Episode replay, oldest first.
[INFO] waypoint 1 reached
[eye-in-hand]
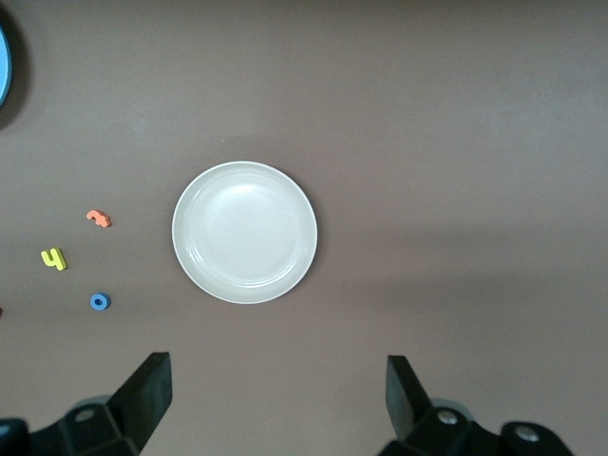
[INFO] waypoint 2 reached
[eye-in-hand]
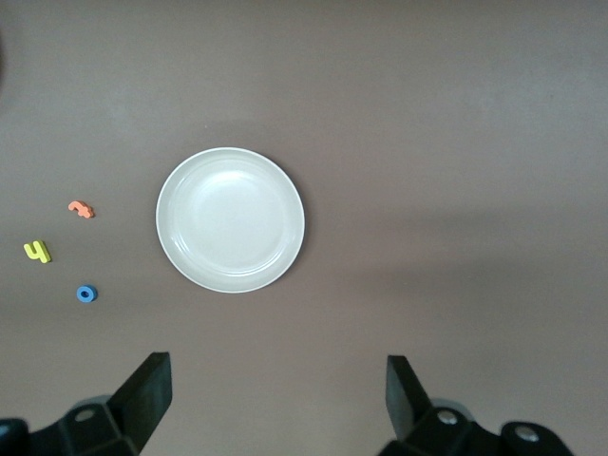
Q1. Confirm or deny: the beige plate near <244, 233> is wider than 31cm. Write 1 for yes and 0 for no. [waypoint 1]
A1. 0

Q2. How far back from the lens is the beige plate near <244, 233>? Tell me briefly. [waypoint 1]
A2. 52.4cm, roughly.

